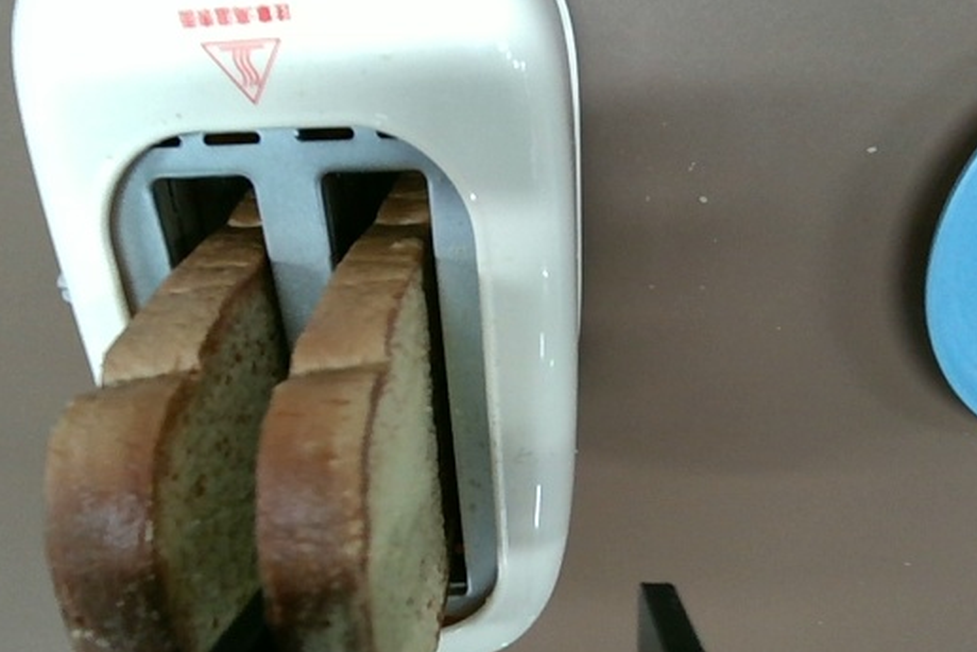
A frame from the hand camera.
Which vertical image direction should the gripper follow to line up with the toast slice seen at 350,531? Up
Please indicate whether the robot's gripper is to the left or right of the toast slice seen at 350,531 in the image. Right
